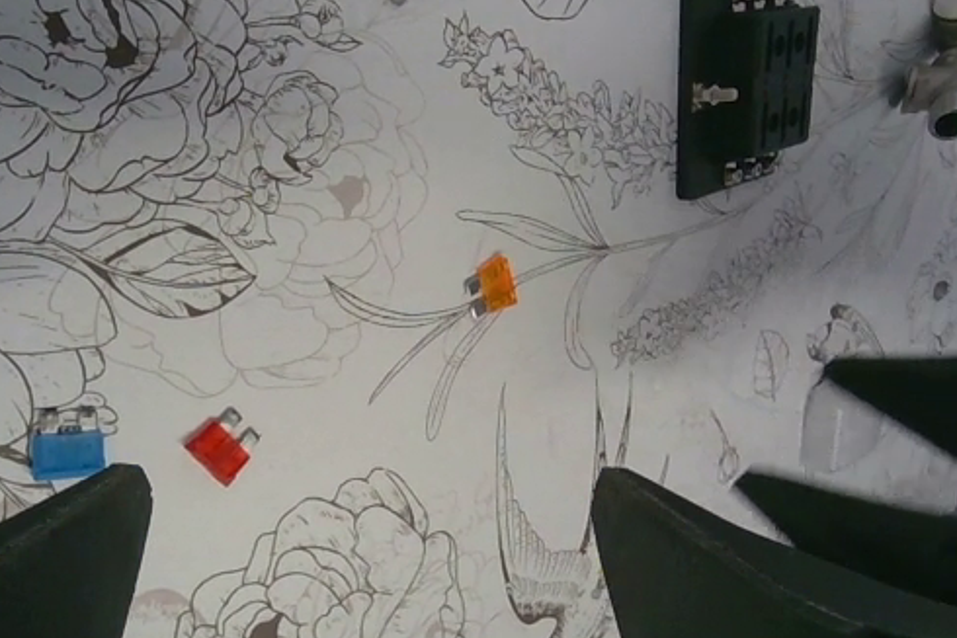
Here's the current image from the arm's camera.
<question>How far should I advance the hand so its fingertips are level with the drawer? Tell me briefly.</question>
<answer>The camera can't see the drawer from here.</answer>
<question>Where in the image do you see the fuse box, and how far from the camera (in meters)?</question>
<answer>x=748, y=84, 0.311 m</answer>
